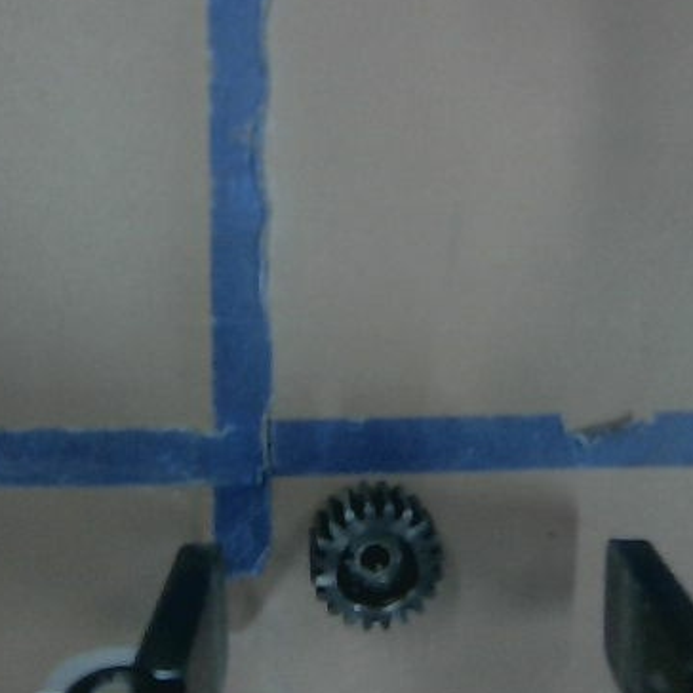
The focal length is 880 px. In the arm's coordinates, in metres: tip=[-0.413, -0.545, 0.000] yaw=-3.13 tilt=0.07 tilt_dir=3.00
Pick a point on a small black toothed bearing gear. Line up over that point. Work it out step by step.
Small black toothed bearing gear: pixel (374, 545)
Where the gripper would land: (412, 579)
Error right in the image ~ -0.007 m
Error up in the image ~ 0.007 m
Image right, in the arm's axes = (cos(yaw), sin(yaw)) = (cos(-3.13), sin(-3.13)) = (-1.000, -0.012)
Image up, in the arm's axes = (-sin(yaw), cos(yaw)) = (0.012, -1.000)
Move = error right * image right + error up * image up = -0.007 * (-1.000, -0.012) + 0.007 * (0.012, -1.000) = (0.007, -0.007) m
New position = tip + move = (-0.413, -0.545) + (0.007, -0.007) = (-0.406, -0.552) m
Length of the move = sqrt(0.007**2 + (-0.007)**2) = 0.010 m
Already lined up (within 0.02 m)? 0.010 < 0.02, so yes
